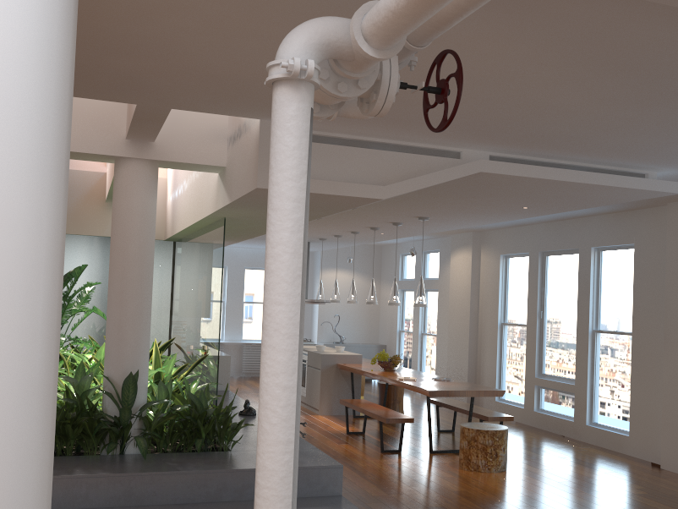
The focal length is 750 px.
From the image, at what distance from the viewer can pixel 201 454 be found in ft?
18.4

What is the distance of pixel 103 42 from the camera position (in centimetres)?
347

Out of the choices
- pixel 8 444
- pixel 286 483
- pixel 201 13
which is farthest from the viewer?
pixel 201 13

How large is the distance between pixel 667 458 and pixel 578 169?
137 inches

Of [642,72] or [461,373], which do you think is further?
[461,373]

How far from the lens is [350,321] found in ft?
49.0

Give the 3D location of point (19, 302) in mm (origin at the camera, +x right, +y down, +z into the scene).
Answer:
(-639, 96, 1506)

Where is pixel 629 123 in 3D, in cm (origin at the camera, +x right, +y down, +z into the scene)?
(175, -79, 451)

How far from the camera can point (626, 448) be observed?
819cm

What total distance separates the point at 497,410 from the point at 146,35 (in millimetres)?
8646

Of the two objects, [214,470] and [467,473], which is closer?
[214,470]

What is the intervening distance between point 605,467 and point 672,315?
1.67 meters

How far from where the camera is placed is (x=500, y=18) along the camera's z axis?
9.76 ft

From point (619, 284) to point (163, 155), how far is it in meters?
5.55

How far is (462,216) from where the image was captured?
26.3ft

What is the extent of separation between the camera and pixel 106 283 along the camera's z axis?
31.9 feet

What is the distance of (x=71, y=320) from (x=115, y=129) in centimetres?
383

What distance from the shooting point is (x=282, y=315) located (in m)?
1.84

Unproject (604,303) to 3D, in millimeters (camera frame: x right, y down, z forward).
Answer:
(3155, 579, 8884)

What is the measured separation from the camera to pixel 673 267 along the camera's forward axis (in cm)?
756

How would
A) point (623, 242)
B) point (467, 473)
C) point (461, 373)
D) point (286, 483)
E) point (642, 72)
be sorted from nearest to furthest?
point (286, 483) → point (642, 72) → point (467, 473) → point (623, 242) → point (461, 373)

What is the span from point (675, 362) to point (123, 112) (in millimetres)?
5707

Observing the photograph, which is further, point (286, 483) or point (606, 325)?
point (606, 325)
